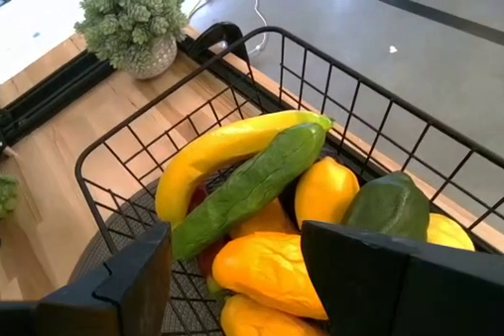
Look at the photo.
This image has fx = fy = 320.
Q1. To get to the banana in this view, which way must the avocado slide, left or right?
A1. left

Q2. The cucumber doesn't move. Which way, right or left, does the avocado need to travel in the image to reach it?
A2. left

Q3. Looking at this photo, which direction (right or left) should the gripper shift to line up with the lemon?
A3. right

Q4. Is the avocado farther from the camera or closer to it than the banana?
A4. closer

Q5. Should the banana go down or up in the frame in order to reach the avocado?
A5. down

